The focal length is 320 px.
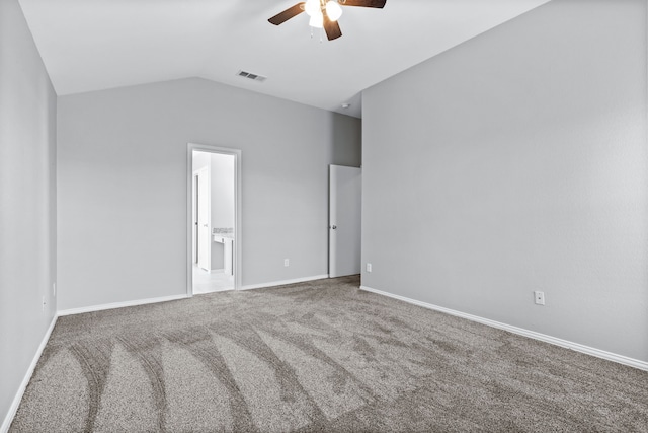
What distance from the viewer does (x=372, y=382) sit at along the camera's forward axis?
81.0 inches

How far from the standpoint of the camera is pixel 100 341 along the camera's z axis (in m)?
2.74

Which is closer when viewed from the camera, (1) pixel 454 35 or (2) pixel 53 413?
(2) pixel 53 413

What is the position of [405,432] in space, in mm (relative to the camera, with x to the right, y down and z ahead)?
(402, 1064, 1590)

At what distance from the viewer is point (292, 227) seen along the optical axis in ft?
16.6

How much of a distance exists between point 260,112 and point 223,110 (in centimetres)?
56

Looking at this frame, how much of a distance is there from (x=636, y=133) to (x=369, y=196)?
2.76m

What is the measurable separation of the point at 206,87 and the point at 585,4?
4.05m

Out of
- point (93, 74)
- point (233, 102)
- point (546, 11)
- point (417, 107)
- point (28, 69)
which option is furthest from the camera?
point (233, 102)

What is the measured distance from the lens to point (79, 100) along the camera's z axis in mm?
3547

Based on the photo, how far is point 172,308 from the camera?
3.69 m

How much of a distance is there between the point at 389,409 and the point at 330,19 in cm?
265

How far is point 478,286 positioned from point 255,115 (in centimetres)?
368

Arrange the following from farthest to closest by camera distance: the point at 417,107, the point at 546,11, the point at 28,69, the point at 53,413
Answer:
the point at 417,107
the point at 546,11
the point at 28,69
the point at 53,413

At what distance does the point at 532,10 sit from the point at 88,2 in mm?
3438

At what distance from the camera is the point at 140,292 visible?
153 inches

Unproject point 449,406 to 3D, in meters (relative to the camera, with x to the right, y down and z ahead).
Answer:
(0.70, 1.07, 1.81)

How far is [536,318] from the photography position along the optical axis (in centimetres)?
279

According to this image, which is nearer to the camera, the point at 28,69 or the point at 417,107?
the point at 28,69

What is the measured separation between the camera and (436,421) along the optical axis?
168 cm

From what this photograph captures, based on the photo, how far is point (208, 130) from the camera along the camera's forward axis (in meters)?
4.34

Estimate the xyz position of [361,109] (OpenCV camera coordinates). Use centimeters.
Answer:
(59, -168, 504)

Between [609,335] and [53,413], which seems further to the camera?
[609,335]
